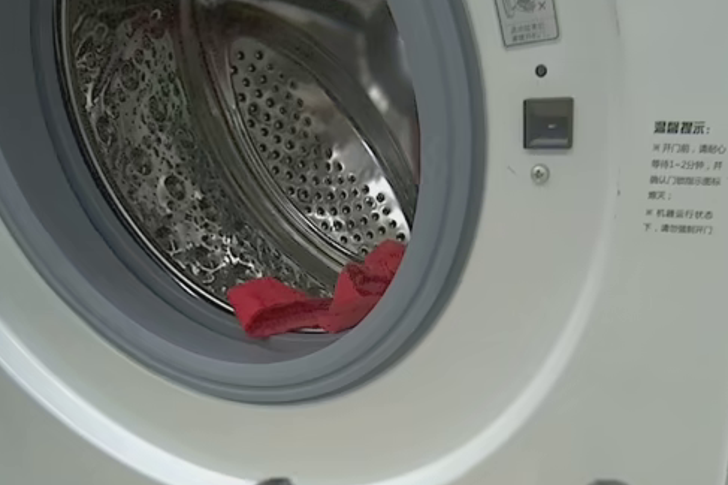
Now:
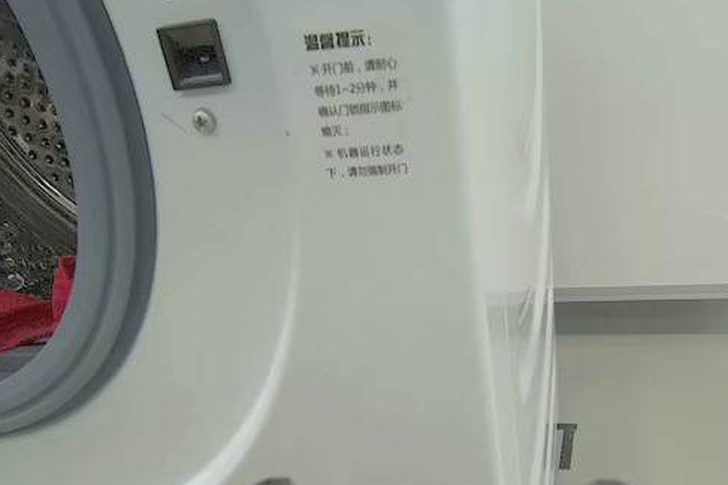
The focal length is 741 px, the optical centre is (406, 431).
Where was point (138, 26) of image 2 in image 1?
[507, 95]
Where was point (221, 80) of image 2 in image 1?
[564, 144]
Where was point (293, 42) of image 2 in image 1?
[642, 125]
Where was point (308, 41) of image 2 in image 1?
[658, 125]
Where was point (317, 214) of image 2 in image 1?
[624, 258]
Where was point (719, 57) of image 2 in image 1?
out of view
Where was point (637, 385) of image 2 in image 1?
out of view
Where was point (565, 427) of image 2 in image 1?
hidden
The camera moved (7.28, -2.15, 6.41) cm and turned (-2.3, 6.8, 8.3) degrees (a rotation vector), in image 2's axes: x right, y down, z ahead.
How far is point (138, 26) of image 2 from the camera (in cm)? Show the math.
Same point in image 1: (507, 95)
Lens distortion: small
Corrected for the turn = (507, 95) rotated by (2.3, -6.8, -8.3) degrees = (368, 55)
Shift in x = 368 - 138 = 230 px
Pixels from centre = 368 - 406 = -38 px
Depth = (focal length * move right - pixels from centre * move ahead) / shift = (741 * 7.28 - (-38) * 6.41) / 230 = (5394.48 - (-243.58)) / 230 = 5638.06 / 230 = 24.5 cm
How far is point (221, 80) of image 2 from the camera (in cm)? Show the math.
Same point in image 1: (564, 144)
Lens distortion: small
Corrected for the turn = (564, 144) rotated by (2.3, -6.8, -8.3) degrees = (431, 100)
Shift in x = 431 - 221 = 210 px
Pixels from centre = 431 - 406 = 25 px
Depth = (focal length * move right - pixels from centre * move ahead) / shift = (741 * 7.28 - 25 * 6.41) / 210 = (5394.48 - 160.25) / 210 = 5234.23 / 210 = 24.9 cm
